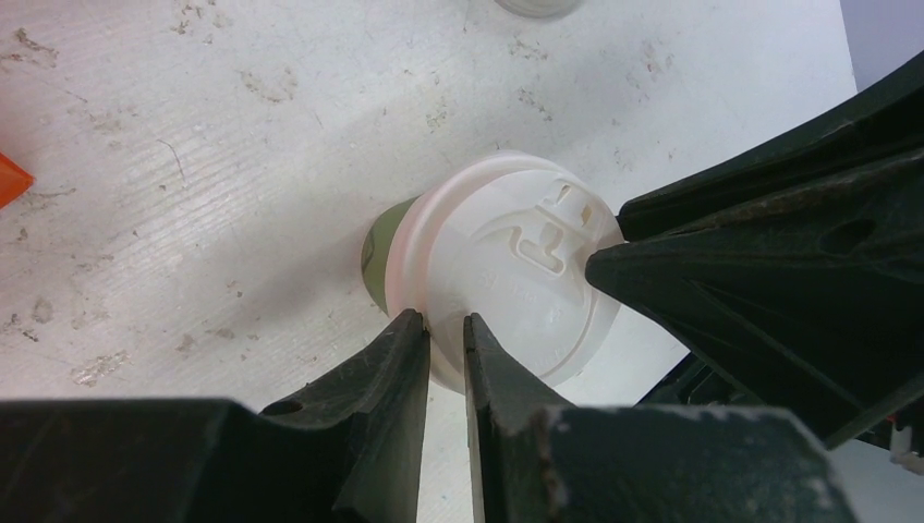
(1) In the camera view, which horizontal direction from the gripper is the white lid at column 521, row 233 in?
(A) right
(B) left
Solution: A
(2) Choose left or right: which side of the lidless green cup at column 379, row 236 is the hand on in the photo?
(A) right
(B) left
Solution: A
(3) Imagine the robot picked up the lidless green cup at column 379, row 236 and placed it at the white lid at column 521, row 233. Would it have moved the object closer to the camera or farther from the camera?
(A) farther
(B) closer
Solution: B
